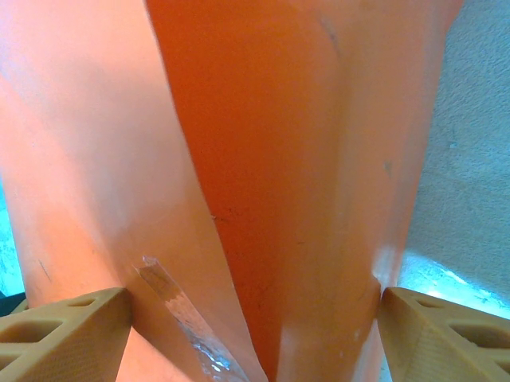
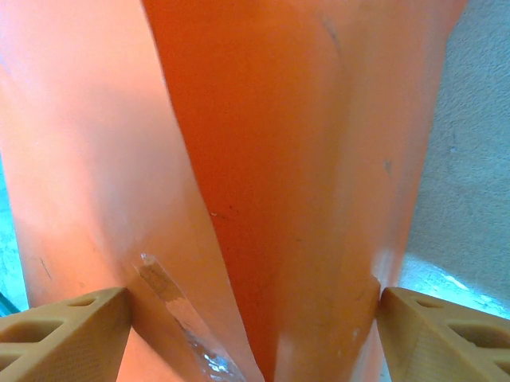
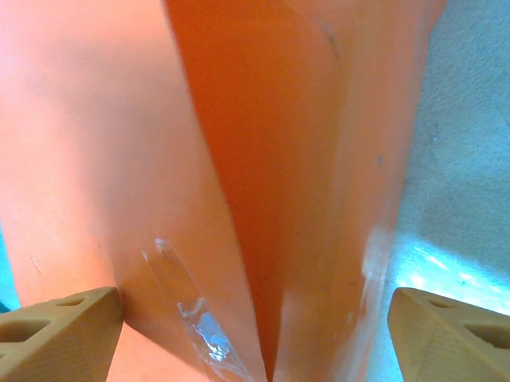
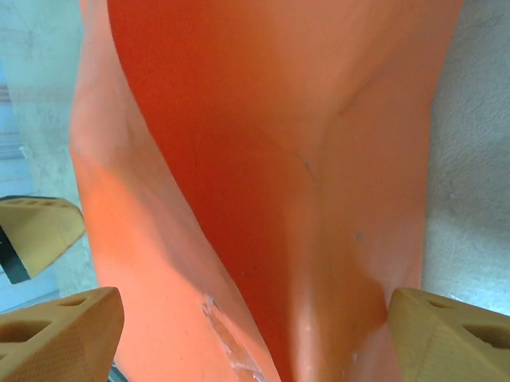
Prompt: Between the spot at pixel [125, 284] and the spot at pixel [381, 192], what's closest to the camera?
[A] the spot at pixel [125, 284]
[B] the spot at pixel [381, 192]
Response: B

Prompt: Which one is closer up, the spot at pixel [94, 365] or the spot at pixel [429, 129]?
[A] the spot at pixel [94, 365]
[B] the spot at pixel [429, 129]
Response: A

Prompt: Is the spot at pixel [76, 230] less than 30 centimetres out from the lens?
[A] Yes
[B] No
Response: A

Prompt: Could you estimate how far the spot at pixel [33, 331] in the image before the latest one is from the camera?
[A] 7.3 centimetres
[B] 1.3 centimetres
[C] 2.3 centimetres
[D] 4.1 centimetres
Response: A

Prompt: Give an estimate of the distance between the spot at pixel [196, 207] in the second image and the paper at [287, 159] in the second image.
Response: 2.1 centimetres

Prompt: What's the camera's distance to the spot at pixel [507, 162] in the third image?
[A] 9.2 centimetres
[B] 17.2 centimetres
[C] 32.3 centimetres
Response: A

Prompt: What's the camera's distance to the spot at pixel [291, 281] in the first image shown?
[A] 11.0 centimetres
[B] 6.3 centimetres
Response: B

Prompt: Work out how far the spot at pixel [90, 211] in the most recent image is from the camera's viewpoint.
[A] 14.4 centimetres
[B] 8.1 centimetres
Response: A

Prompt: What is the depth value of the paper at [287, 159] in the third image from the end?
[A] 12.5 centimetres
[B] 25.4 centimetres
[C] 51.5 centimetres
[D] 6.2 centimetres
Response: D

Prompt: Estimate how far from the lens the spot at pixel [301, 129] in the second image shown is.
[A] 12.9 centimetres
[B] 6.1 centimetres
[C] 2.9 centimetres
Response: B

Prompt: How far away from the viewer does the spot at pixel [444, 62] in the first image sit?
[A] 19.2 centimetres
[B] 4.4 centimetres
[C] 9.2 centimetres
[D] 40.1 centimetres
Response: C

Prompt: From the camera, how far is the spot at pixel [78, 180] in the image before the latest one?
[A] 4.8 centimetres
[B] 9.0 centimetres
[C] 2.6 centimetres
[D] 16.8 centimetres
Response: B

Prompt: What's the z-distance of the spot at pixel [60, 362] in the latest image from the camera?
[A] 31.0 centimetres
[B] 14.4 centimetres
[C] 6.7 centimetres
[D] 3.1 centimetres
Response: C

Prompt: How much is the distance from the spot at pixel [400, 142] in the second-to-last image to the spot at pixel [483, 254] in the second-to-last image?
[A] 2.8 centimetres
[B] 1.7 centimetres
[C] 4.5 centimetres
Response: C

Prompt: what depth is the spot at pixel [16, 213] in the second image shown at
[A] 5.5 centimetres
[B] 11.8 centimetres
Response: B

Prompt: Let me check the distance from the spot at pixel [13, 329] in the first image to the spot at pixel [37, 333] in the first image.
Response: 0.6 centimetres

